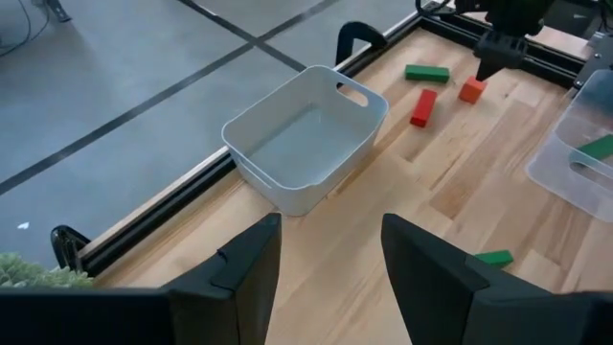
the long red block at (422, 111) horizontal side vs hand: Right.
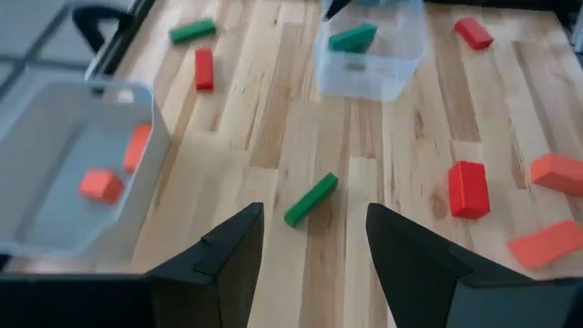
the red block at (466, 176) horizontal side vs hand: Right.
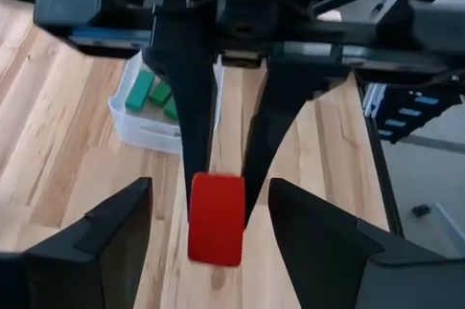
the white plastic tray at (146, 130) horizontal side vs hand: Left.
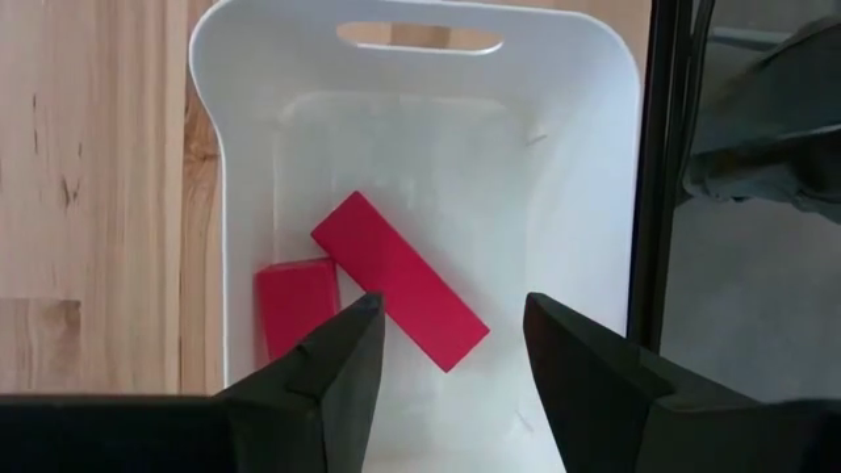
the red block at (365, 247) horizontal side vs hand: Left.
